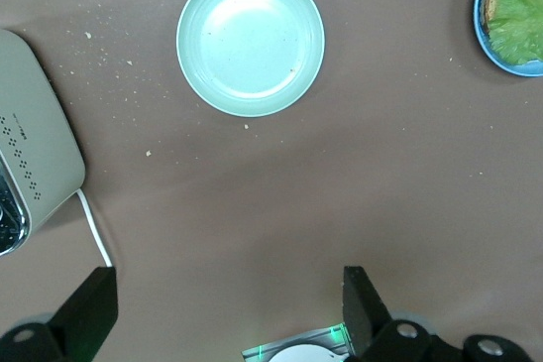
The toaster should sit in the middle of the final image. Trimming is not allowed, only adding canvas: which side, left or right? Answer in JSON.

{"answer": "left"}

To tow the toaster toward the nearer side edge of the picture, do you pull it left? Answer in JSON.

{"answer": "yes"}

